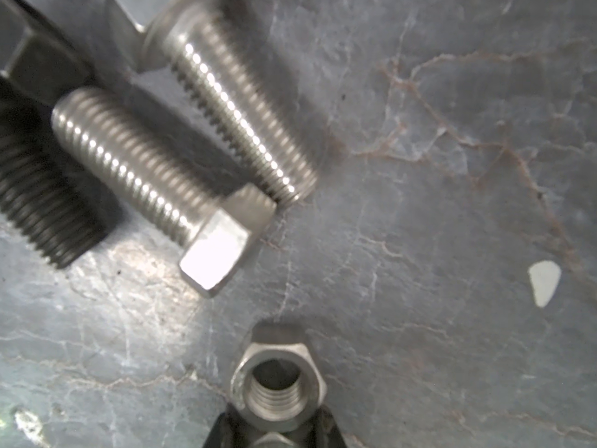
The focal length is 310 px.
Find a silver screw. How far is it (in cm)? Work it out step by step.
Location: (214, 226)
Edges: (53, 112), (245, 252)
Span in pixels = √((245 - 53)² + (252 - 112)²) = 238 px
Actual span ≈ 4.8 cm
Distance = focal length × actual span / span in pixels = 310 × 4.8 / 238 = 6.3 cm
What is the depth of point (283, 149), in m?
0.07
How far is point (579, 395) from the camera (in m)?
0.09
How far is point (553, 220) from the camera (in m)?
0.08
